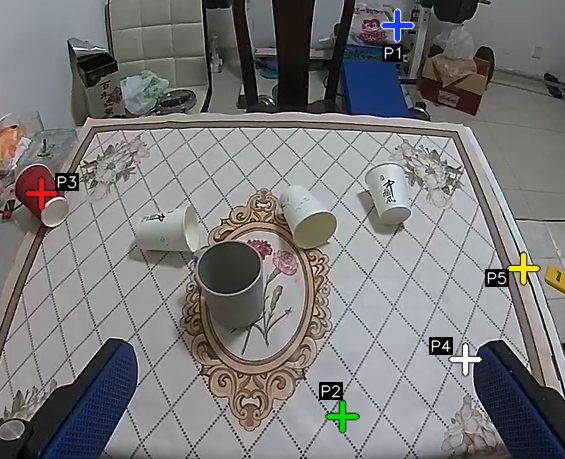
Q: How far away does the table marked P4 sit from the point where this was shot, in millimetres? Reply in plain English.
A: Relative to the camera, the table marked P4 sits at a depth of 510mm.
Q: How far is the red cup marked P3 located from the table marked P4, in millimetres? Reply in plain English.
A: The estimated distance from the table marked P4 to the red cup marked P3 is 741mm.
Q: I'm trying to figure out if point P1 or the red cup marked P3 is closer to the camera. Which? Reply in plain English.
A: Weighing point P1 against the red cup marked P3 for camera distance, the nearer is the red cup marked P3.
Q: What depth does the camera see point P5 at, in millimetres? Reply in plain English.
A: The depth of point P5 is 605mm.
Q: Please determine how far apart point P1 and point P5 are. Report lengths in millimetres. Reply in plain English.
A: The 3D distance between point P1 and point P5 comes to 1979mm.
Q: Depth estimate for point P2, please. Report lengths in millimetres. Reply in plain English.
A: Point P2 is at a depth of 468mm.
